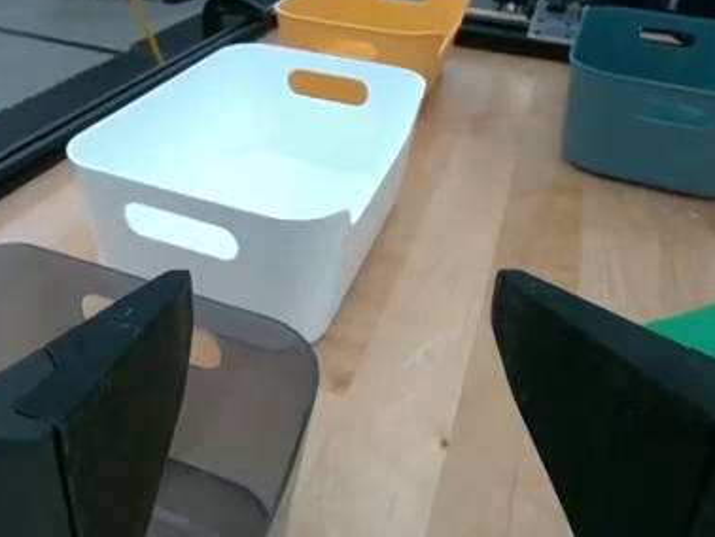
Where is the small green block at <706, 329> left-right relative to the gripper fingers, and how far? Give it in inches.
Roughly 7.2 in to the right for the small green block at <706, 329>.
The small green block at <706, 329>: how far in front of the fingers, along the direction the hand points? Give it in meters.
0.147 m forward.
